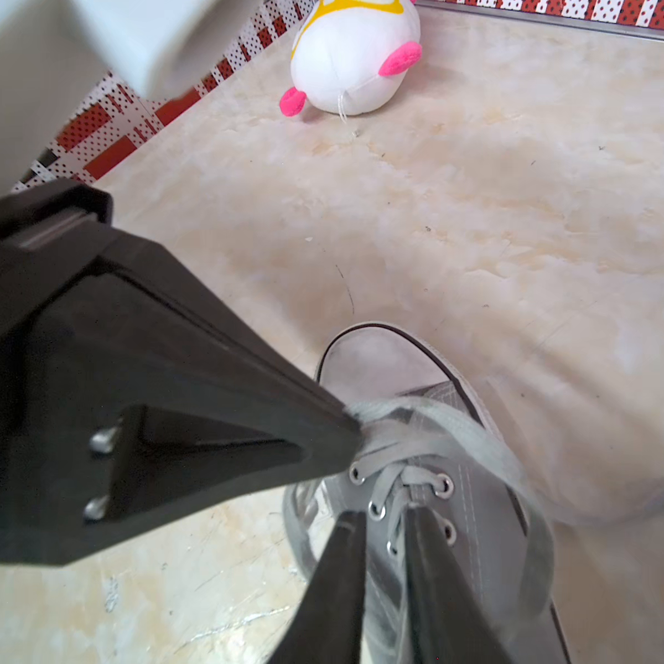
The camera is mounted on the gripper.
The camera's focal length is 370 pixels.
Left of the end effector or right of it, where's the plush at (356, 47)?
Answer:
left
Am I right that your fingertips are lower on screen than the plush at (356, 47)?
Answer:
yes
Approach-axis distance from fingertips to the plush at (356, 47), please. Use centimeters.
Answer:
31.7cm
